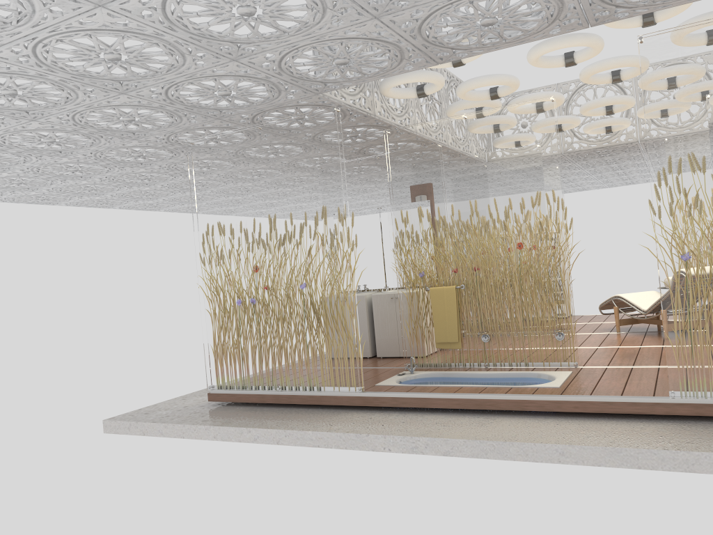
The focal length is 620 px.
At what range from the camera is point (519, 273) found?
6.11 meters

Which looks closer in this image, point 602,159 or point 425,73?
point 425,73

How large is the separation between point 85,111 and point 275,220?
6.58 ft

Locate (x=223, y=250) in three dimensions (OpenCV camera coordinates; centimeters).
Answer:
(-134, -17, 625)

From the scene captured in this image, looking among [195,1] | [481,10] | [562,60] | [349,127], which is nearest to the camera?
[195,1]

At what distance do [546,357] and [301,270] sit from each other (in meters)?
2.52

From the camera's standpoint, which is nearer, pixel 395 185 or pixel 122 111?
pixel 122 111

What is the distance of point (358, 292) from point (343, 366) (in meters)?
2.63

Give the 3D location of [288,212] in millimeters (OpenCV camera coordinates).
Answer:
(-645, -519, 5868)

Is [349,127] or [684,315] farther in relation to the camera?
[349,127]

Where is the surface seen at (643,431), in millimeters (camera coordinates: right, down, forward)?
(1971, 1128, 4247)

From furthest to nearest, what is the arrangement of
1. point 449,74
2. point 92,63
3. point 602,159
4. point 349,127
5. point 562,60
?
1. point 602,159
2. point 449,74
3. point 349,127
4. point 562,60
5. point 92,63

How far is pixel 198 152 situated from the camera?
6360 mm

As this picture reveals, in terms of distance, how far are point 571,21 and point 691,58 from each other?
0.87 metres

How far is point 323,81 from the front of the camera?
5.45 meters

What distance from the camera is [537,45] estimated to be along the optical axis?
5840mm

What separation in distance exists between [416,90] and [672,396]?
13.6 ft

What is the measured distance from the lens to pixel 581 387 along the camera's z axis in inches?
198

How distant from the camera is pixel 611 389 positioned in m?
4.86

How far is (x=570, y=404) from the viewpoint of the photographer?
4747 millimetres

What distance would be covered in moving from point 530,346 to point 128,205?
9104mm

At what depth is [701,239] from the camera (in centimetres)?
428

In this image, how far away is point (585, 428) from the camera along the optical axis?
14.6 feet
